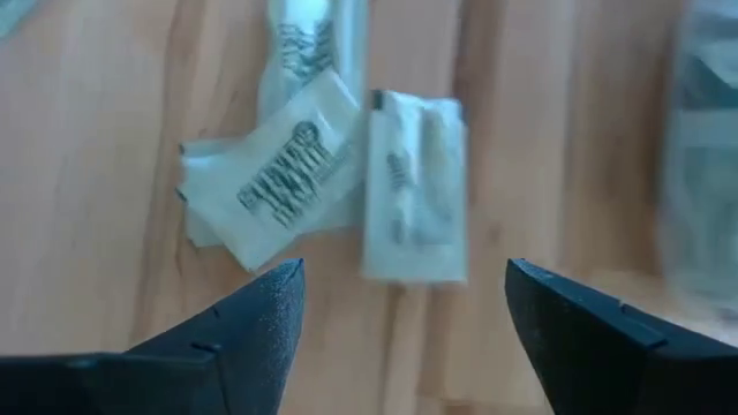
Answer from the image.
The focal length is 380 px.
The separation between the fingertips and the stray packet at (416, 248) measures 2.1 cm.
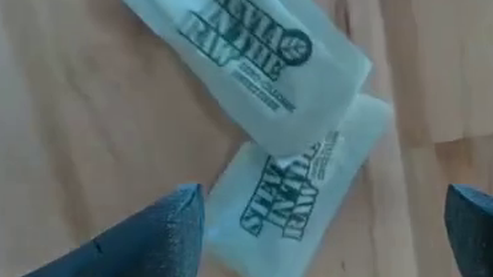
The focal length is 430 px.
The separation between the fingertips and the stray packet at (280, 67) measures 3.7 cm.
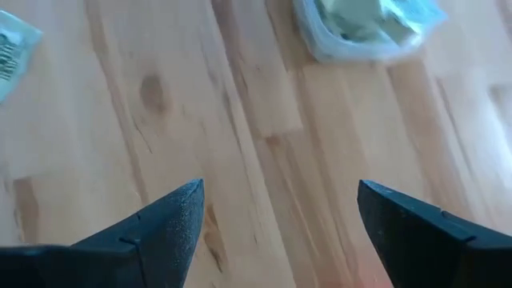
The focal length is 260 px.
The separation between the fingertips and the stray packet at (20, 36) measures 23.9 cm.
